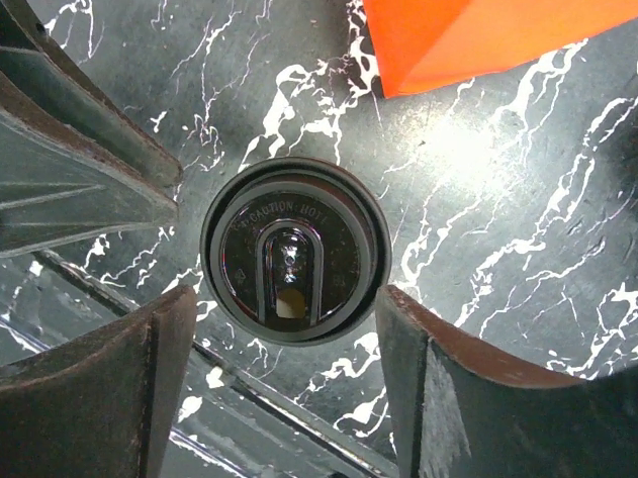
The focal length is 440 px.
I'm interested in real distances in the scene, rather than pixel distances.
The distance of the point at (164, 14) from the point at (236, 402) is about 29 centimeters.
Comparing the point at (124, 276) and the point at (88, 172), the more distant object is the point at (124, 276).
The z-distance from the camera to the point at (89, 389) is 7 centimeters.
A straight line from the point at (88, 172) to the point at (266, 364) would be 22 centimeters long.
